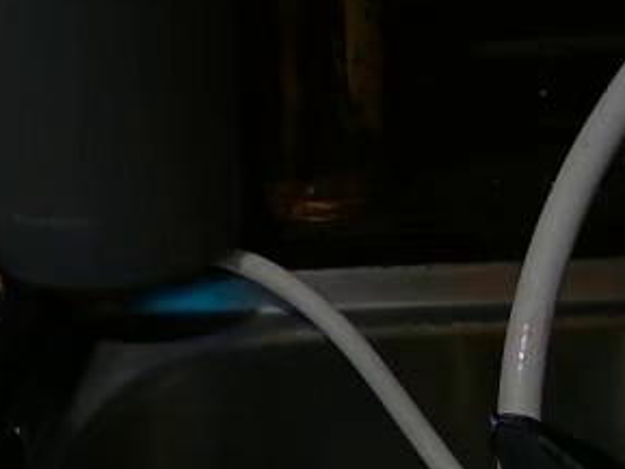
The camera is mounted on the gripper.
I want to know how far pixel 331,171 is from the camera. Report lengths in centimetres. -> That's 39.3 centimetres.
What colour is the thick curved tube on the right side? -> It's white, or a light grey in this dim light.
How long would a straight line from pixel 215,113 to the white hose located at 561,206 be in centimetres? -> Roughly 14.4 centimetres in a straight line.
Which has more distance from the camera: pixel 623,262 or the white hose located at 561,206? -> Pixel 623,262 is further.
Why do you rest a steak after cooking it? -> So it keeps its juices when cut.
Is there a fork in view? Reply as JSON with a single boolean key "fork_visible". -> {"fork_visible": false}
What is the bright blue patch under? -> It's under the big dark rounded object on the left.
